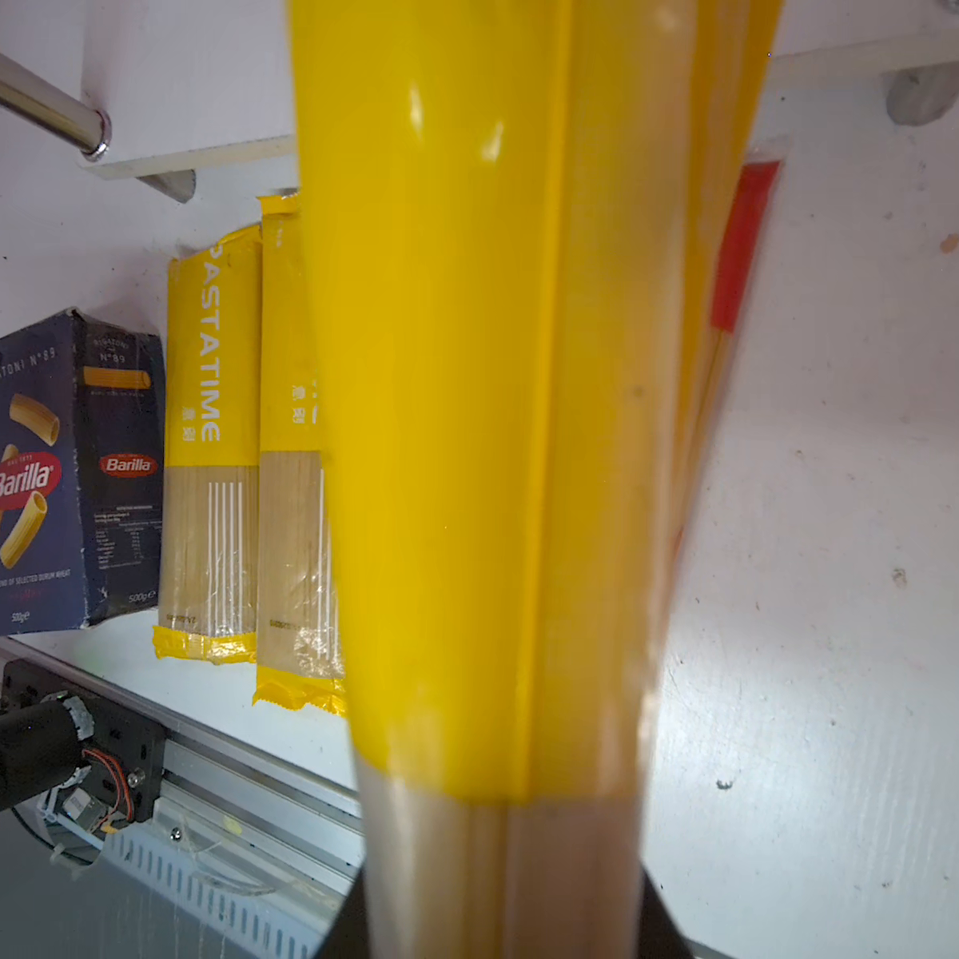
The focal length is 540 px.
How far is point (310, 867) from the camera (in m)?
0.358
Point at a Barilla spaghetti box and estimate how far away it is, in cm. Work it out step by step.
Pixel: (65, 464)
Opposite edges: (59, 629), (64, 312)
Size in pixels = √((64 − 59)² + (629 − 312)²) = 317 px
Physical size ≈ 19.6 cm
Distance = focal length × physical size ÷ size in pixels = 540 × 19.6 ÷ 317 = 33.4 cm
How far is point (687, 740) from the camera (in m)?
0.269
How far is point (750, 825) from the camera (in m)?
0.258
